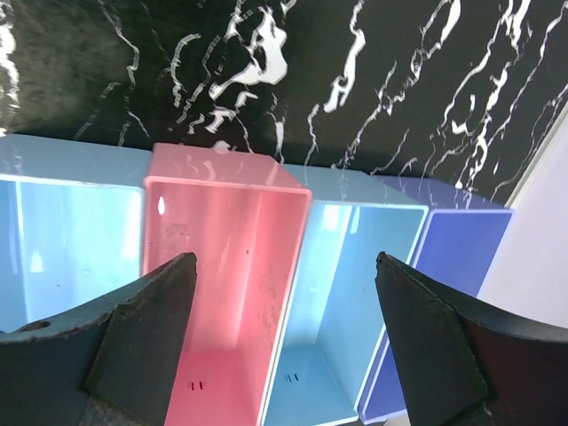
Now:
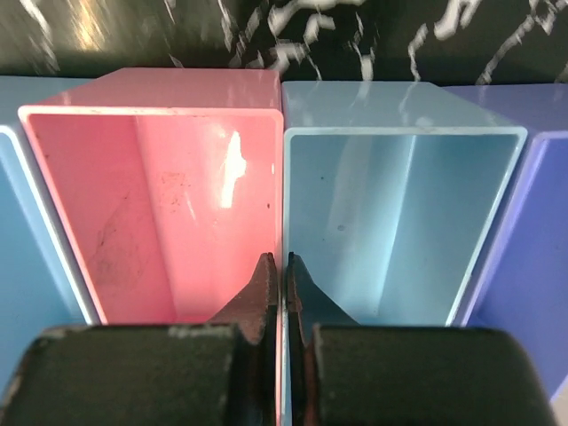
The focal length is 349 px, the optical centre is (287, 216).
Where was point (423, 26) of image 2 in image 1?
[317, 105]
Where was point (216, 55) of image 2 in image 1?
[166, 112]
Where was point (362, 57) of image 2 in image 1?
[276, 122]
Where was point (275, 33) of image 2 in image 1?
[214, 98]
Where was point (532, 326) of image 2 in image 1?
hidden
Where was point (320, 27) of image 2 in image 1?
[247, 97]
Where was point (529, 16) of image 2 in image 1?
[379, 104]
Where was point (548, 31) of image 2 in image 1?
[389, 113]
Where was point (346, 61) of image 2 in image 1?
[265, 123]
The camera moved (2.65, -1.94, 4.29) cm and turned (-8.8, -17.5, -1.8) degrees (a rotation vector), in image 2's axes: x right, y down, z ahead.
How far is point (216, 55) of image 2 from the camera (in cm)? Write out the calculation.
Match in image 1: (166, 112)
Lens distortion: small
Without the rotation = (166, 112) rotated by (8.8, 17.5, 1.8) degrees = (278, 56)
Shift in x = 278 - 216 = 62 px
Pixels from centre = 278 - 287 = -9 px
Depth = (focal length · move right - pixels from centre · move ahead) / shift = (349 · 2.65 - (-9) · 4.29) / 62 = (924.85 - (-38.61)) / 62 = 963.46 / 62 = 15.5 cm
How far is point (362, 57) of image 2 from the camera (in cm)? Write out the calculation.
Match in image 1: (276, 122)
Lens distortion: small
Without the rotation = (276, 122) rotated by (8.8, 17.5, 1.8) degrees = (392, 57)
Shift in x = 392 - 362 = 30 px
Pixels from centre = 392 - 287 = 105 px
Depth = (focal length · move right - pixels from centre · move ahead) / shift = (349 · 2.65 - 105 · 4.29) / 30 = (924.85 - 450.45) / 30 = 474.4 / 30 = 15.8 cm
